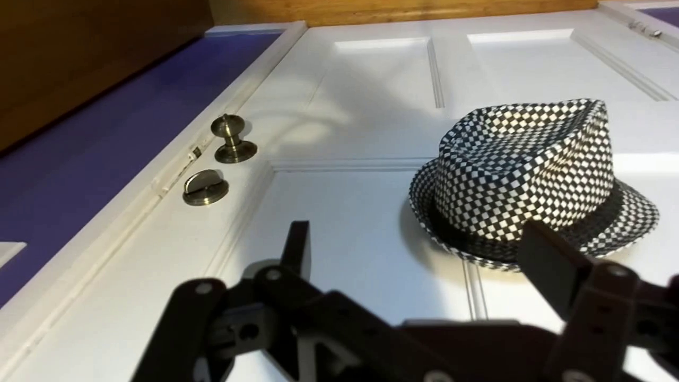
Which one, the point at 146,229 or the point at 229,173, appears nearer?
the point at 146,229

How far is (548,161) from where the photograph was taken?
361 mm

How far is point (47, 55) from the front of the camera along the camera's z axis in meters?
0.755

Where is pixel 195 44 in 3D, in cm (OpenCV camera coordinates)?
(-49.3, -50.1, 131.4)

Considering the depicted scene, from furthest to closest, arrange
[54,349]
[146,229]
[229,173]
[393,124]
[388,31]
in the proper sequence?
[388,31], [393,124], [229,173], [146,229], [54,349]

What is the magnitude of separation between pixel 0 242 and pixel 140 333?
0.272 metres

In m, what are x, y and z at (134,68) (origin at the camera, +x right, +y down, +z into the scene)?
(-0.539, -0.324, 1.013)

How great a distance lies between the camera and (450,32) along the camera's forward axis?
3.890 ft

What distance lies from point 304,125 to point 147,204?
31.0 cm

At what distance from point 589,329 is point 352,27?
1.407 m

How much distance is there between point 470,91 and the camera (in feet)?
2.590

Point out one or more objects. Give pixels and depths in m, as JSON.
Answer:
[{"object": "lock", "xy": [205, 189], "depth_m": 0.541}, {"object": "door knob", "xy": [231, 138], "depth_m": 0.616}, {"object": "hat", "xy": [524, 169], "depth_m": 0.359}]

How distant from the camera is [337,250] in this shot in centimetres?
45.2

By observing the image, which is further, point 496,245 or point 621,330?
point 496,245

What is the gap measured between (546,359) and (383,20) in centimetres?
144.8

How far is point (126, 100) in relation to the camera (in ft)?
2.940

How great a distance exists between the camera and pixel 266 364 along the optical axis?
34.3cm

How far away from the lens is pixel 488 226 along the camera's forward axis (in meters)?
0.387
